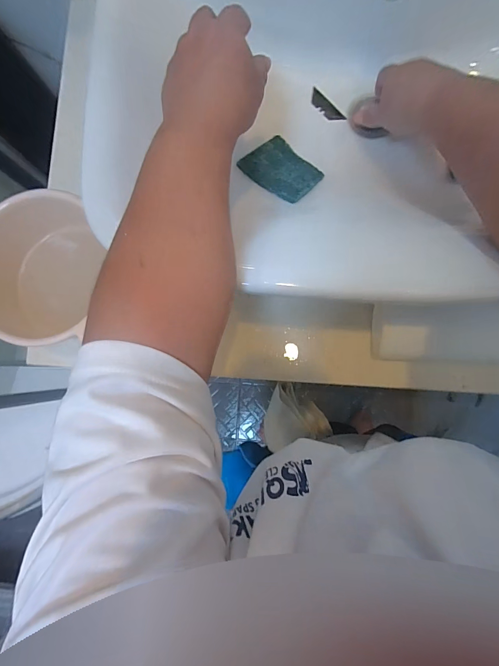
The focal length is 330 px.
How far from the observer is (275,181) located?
363 millimetres

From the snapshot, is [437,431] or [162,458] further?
[437,431]

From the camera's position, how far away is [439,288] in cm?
34.1

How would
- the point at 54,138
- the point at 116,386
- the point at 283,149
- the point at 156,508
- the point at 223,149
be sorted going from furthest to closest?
the point at 54,138, the point at 283,149, the point at 223,149, the point at 116,386, the point at 156,508

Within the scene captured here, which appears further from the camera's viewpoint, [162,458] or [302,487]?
[302,487]

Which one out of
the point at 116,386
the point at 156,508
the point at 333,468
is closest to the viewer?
the point at 156,508

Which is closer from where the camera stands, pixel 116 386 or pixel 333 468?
pixel 116 386

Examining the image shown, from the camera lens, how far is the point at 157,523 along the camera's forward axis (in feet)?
0.521

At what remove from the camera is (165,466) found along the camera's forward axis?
6.85 inches

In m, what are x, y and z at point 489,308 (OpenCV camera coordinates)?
(0.220, -0.023, 0.306)

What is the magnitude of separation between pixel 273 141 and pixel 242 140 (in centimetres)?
3.8

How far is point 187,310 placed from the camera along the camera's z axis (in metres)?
0.208

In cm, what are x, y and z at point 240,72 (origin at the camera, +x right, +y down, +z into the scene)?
(-0.7, -18.2, 23.2)

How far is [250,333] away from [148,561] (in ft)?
0.951

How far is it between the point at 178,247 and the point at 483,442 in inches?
37.00

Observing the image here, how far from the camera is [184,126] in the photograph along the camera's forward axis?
0.715ft

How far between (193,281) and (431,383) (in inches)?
12.64

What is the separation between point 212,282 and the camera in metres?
0.216

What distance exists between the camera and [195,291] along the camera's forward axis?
209 millimetres

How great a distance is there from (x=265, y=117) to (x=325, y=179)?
0.102m

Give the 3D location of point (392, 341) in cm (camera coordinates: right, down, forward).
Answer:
(15.6, 0.9, 36.2)

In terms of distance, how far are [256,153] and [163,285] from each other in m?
0.252

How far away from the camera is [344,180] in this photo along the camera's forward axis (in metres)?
0.379
